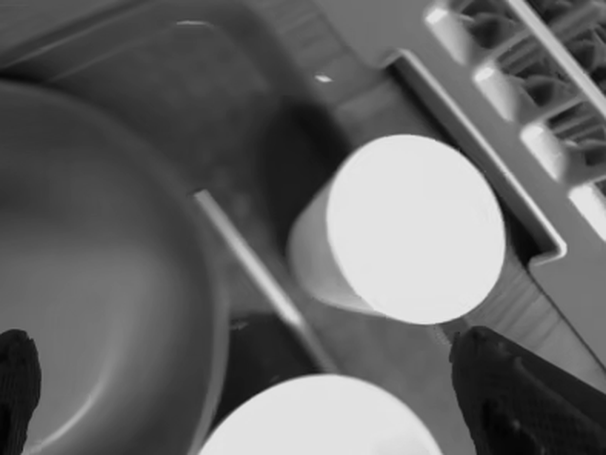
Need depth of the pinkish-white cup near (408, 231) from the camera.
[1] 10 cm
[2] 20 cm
2
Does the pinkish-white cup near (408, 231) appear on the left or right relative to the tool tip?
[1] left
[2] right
2
